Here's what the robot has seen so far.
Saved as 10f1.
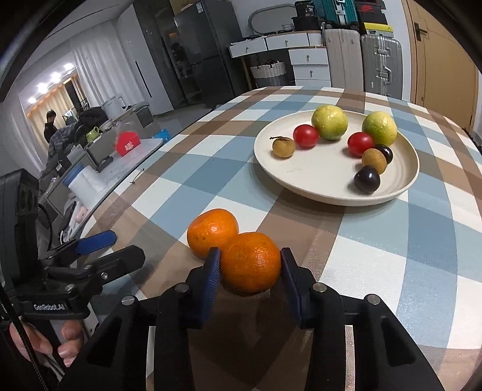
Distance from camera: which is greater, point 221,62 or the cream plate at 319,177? point 221,62
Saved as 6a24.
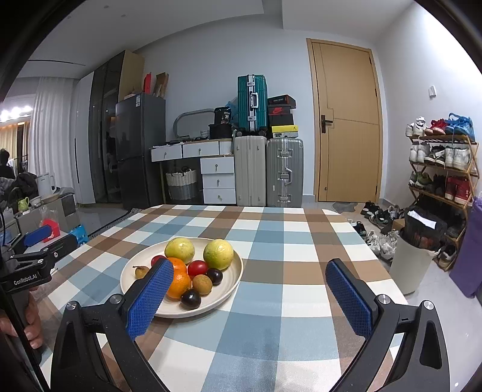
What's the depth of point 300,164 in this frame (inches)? 64.0 in
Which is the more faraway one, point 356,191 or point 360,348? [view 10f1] point 356,191
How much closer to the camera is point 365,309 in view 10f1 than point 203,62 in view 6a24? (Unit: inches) 69.6 in
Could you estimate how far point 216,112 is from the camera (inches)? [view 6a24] 65.2 in
